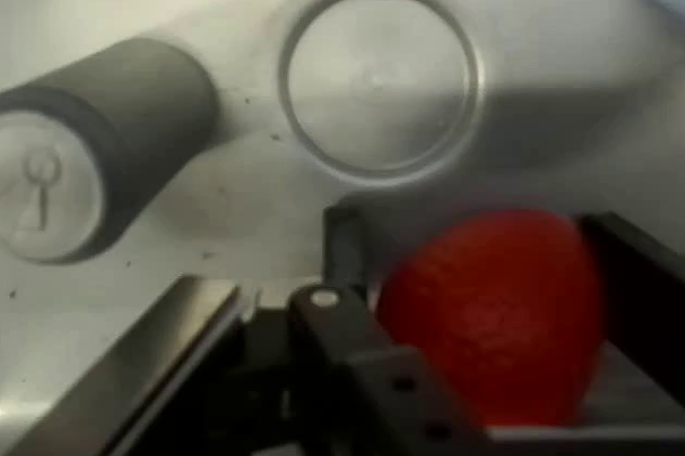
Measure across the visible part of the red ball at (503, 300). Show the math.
Real size: about 3.8 cm
Endpoints: (438, 235), (587, 384)
Apparent size = sqrt((587 - 438)^2 + (384 - 235)^2) = 211 px
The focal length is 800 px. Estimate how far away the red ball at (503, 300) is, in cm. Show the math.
Distance = focal length * real size / apparent size = 800 * 3.8 / 211 = 14.4 cm
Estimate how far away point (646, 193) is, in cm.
16.6
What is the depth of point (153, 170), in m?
0.138
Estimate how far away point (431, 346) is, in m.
0.138
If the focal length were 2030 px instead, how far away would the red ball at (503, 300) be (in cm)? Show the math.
Distance = focal length * real size / apparent size = 2030 * 3.8 / 211 = 36.6 cm
